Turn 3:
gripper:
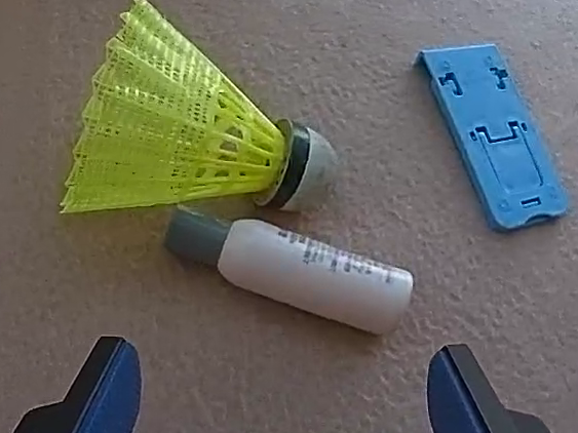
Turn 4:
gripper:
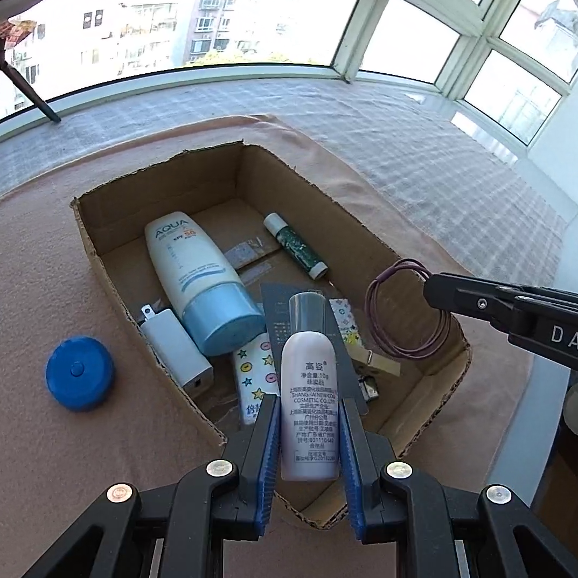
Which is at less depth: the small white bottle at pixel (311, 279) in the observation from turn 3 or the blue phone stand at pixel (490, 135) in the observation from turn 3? The small white bottle
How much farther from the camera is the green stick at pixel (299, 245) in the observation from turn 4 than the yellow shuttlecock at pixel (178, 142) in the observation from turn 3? 113 mm
